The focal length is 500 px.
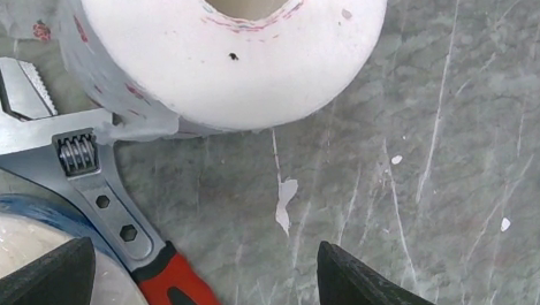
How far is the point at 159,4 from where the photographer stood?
0.153 metres

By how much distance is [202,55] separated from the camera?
6.24 inches

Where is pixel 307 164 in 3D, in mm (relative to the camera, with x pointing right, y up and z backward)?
(22, -8, -305)

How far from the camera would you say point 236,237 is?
0.285 meters

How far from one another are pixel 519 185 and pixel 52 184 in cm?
32.1

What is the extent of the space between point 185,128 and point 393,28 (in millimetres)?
204

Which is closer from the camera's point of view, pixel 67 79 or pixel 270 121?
pixel 270 121

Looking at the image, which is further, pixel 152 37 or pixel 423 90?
pixel 423 90

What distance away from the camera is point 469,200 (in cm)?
35.7

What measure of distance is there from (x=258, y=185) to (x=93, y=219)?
0.316ft

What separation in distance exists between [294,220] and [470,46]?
0.575 ft

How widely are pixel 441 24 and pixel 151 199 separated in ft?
0.735

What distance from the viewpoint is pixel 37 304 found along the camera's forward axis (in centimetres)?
9.6

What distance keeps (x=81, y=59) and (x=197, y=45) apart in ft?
0.223

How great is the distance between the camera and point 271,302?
0.963ft

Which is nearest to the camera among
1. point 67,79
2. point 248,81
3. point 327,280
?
point 327,280

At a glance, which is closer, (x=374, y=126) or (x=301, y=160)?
(x=301, y=160)

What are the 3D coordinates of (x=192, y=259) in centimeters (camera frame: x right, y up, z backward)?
(-4.4, -6.0, -27.4)

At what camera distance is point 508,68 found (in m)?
0.373

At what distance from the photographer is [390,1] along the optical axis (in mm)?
331

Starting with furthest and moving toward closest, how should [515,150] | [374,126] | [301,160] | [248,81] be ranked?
1. [515,150]
2. [374,126]
3. [301,160]
4. [248,81]

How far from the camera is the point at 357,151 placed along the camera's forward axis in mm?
320

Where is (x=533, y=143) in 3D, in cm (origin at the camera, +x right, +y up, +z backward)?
(19.2, 0.6, -38.3)
